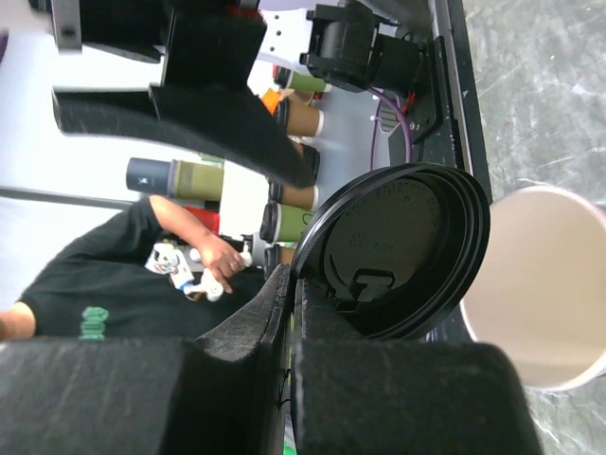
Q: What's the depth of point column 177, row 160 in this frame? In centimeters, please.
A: ~243.1 cm
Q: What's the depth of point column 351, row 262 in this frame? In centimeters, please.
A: ~16.2 cm
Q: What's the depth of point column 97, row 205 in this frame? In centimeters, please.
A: ~236.4 cm
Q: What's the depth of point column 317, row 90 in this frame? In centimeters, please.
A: ~85.1 cm
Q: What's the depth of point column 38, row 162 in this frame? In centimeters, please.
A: ~230.1 cm
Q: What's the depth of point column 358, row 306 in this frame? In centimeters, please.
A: ~17.2 cm
